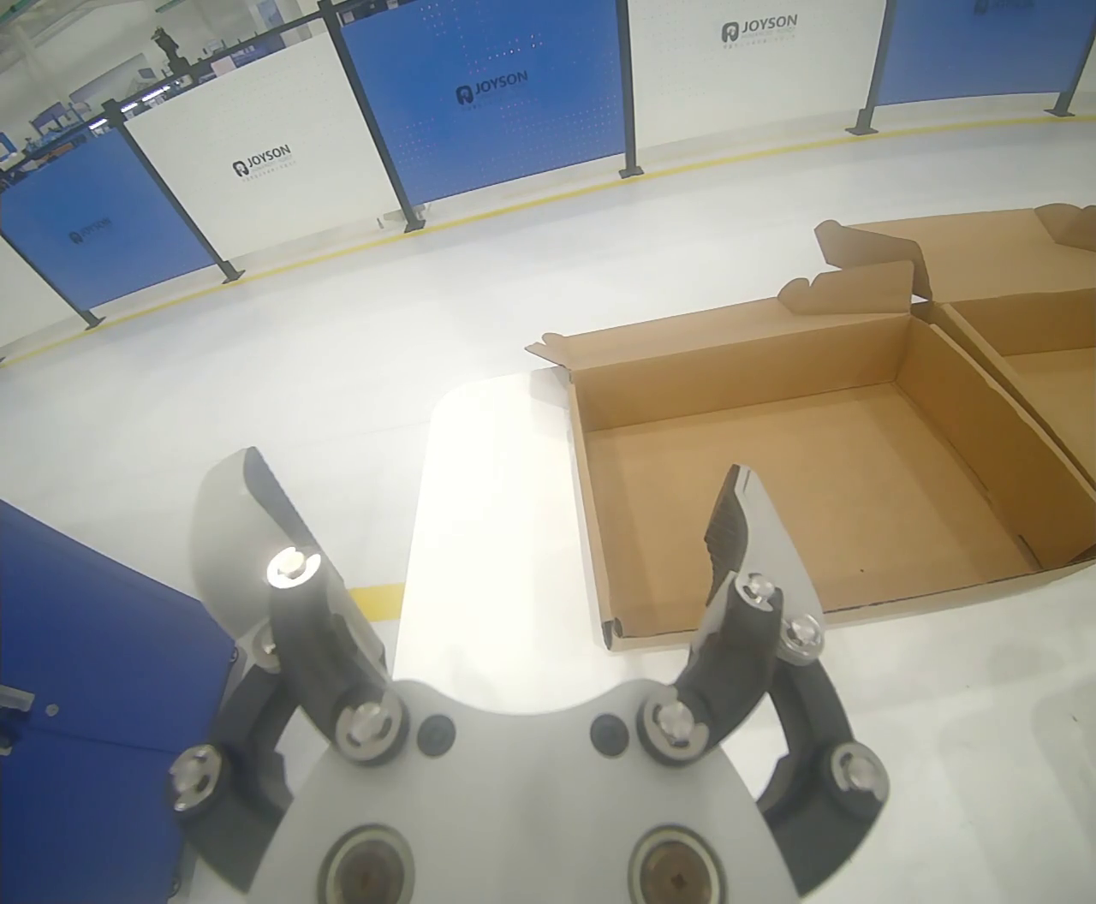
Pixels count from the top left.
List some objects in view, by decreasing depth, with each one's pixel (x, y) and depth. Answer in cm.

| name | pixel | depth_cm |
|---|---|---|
| white partition panel | [278, 148] | 260.4 |
| blue partition panel | [464, 96] | 240.8 |
| white partition panel | [701, 68] | 226.7 |
| open cardboard box | [895, 466] | 32.6 |

